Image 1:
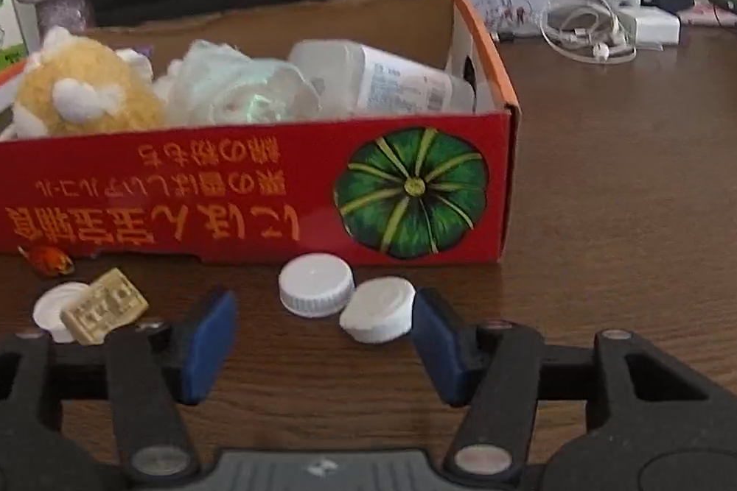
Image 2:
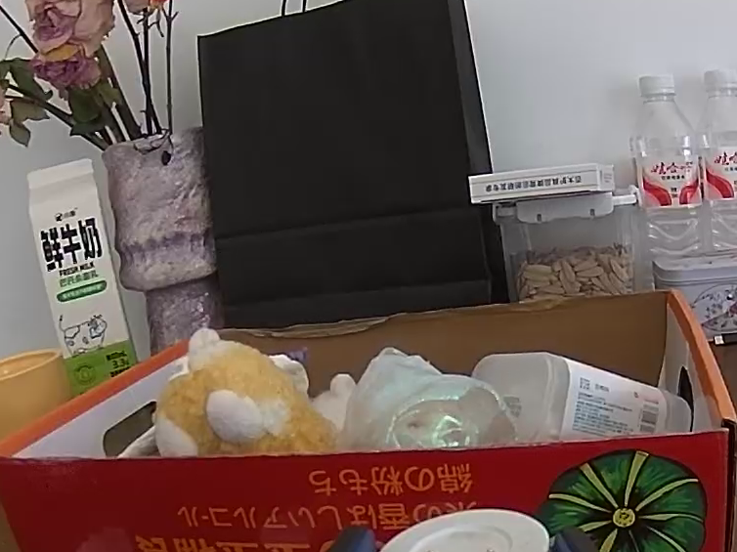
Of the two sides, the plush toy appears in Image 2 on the left.
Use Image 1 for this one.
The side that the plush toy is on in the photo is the left.
